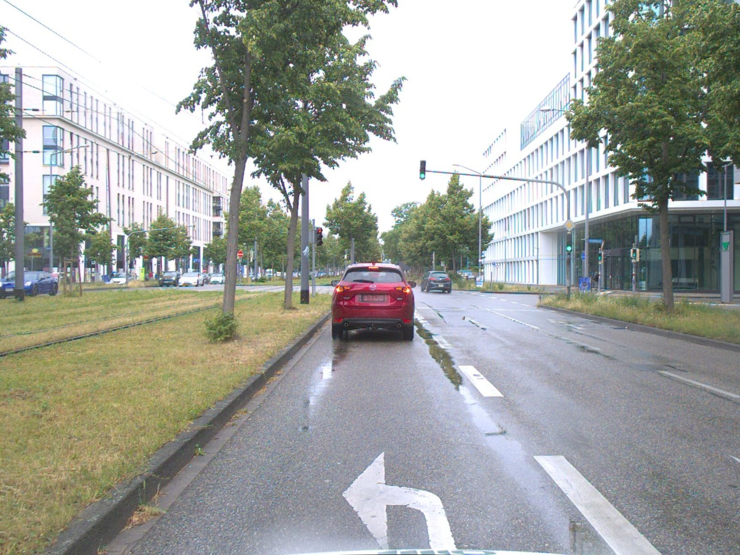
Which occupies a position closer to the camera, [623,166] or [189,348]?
[189,348]

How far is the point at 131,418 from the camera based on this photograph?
6.77m

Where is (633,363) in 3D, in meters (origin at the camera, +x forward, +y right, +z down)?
(12.49, 4.45, 1.39)

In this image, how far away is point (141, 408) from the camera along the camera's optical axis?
723 centimetres

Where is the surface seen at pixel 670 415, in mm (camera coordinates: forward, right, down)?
(7977, 3248, 1424)

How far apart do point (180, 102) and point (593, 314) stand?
17.6m

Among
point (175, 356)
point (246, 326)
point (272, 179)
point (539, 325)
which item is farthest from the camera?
point (272, 179)

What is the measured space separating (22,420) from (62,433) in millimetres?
1064

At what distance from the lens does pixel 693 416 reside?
7.95 m

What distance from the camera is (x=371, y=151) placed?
2351 cm

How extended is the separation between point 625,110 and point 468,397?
15710mm

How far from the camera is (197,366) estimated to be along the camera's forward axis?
10.4 metres

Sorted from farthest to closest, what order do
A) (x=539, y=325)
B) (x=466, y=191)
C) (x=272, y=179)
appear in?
(x=466, y=191) > (x=272, y=179) > (x=539, y=325)

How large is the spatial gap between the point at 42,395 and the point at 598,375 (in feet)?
24.4

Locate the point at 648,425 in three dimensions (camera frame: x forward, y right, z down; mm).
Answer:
(7430, 2804, 1419)

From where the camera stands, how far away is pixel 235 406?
25.8ft

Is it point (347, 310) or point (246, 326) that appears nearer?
point (347, 310)

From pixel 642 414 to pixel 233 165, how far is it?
854 centimetres

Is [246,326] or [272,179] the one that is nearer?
[246,326]

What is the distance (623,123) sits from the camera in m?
26.0

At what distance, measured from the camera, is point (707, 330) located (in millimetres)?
17860

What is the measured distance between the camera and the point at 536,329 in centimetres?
1989

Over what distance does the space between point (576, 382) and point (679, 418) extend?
254 cm
